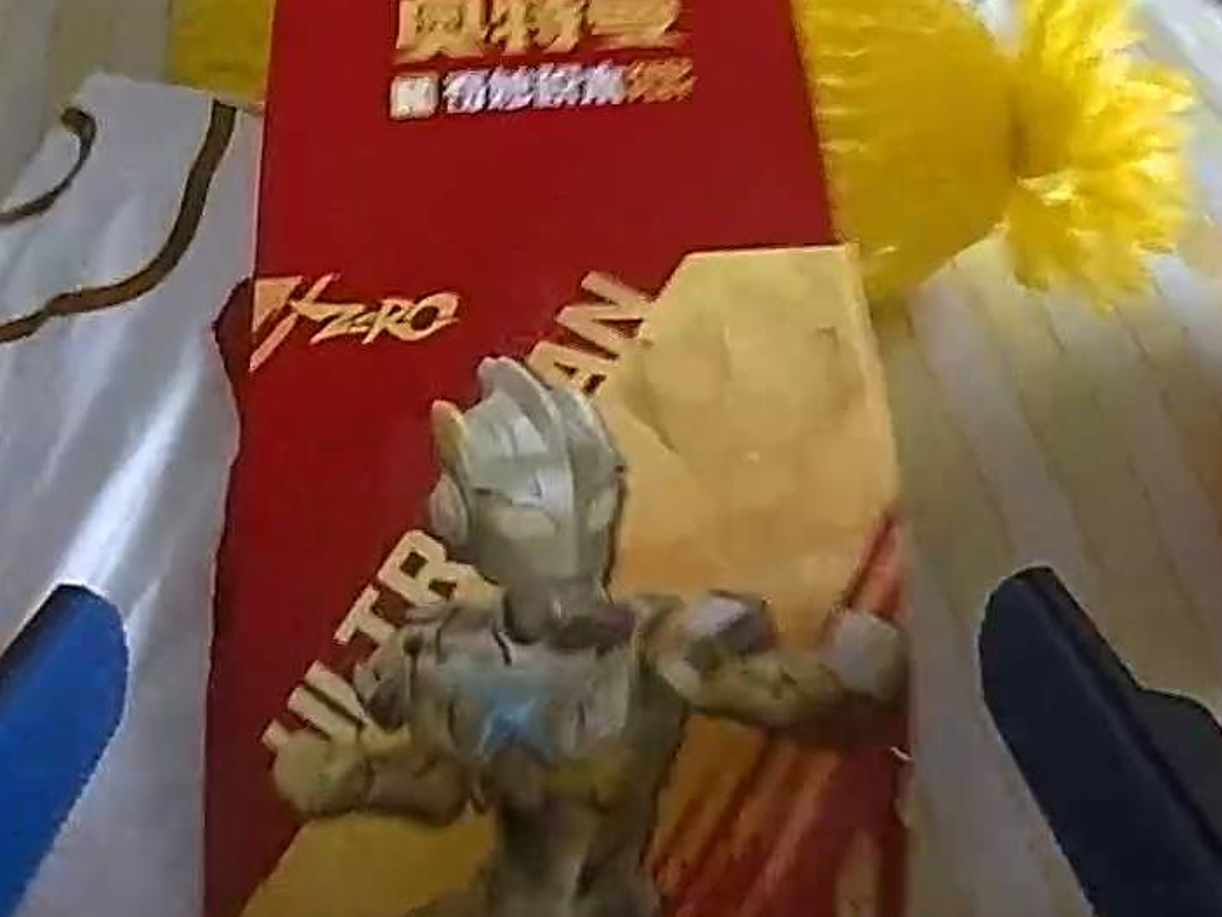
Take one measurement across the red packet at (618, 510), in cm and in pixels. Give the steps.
Physical size ≈ 8.0 cm
Endpoints: (228, 510), (893, 510)
Size in the image = 893 - 228 = 665 px
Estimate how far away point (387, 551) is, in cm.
12.1
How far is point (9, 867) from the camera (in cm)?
7.6
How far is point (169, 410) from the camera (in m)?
0.138
